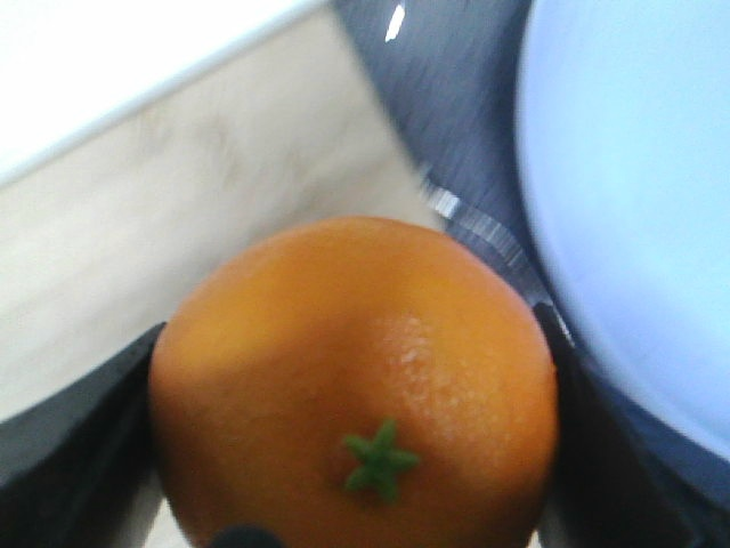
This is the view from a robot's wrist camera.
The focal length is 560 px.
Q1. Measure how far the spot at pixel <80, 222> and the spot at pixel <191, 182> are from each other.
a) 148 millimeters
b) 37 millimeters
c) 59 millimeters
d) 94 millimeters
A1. b) 37 millimeters

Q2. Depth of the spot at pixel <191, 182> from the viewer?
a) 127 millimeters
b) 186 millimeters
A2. b) 186 millimeters

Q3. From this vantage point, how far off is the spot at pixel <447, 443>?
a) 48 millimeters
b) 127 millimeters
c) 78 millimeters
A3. c) 78 millimeters

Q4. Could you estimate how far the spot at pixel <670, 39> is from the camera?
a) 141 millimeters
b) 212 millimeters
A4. b) 212 millimeters

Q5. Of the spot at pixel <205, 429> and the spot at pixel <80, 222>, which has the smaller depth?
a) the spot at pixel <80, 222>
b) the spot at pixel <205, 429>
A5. b) the spot at pixel <205, 429>

